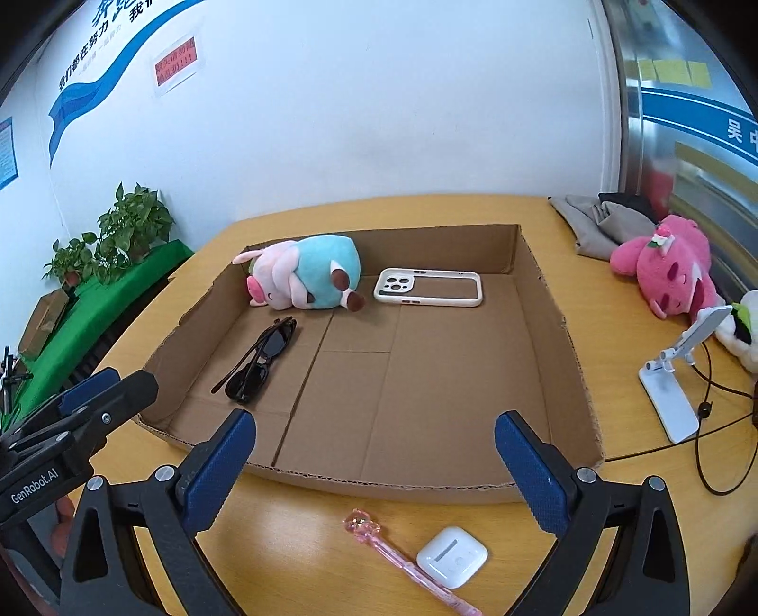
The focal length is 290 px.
With only the camera's flash lighting them and equally reflective surfaces, which should I tell someone will look dimmer, the pig plush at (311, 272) or the pink wand?
the pig plush
Someone says the pig plush is nearer to the camera than the pink wand. Are they right?
no
